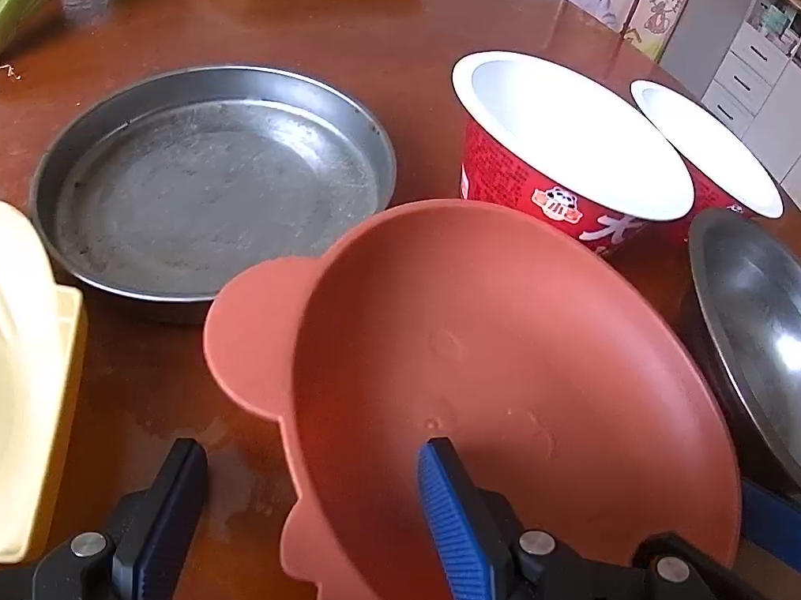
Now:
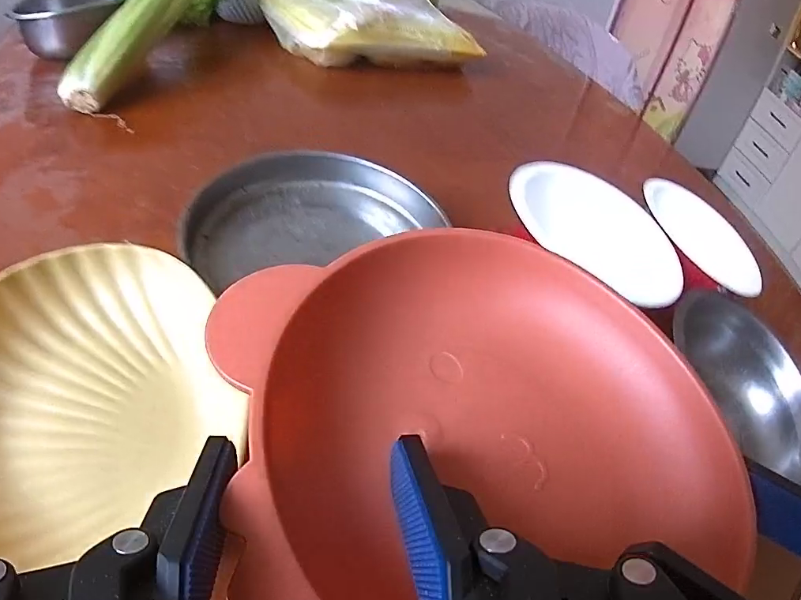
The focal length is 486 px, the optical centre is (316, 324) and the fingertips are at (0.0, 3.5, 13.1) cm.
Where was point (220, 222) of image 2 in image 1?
[98, 164]
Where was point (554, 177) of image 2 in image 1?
[514, 67]
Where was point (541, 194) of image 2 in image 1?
[504, 89]
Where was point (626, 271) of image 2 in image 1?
[621, 186]
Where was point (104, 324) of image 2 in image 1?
out of view
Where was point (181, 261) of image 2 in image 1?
[21, 211]
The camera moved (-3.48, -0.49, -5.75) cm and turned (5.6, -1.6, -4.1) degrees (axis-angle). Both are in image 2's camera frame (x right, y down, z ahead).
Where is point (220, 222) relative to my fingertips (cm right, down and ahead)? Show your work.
In image 1: (98, 164)
Lens distortion: too large to triangulate
Depth ~ 25.2 cm
Right of the camera ~ -5.1 cm
Down from the camera ~ -5.4 cm
Offset = (right, down, depth) - fingertips = (-5.1, -5.4, 25.2) - (0.0, 3.5, 13.1) = (-5.1, -8.9, 12.1) cm
Between the fingers? no
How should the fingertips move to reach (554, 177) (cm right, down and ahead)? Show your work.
In image 1: (514, 67)
Lens distortion: too large to triangulate
Depth ~ 24.7 cm
Right of the camera ~ 13.7 cm
Down from the camera ~ -8.5 cm
Offset = (right, down, depth) - fingertips = (13.7, -8.5, 24.7) - (0.0, 3.5, 13.1) = (13.7, -12.0, 11.6) cm
Between the fingers? no
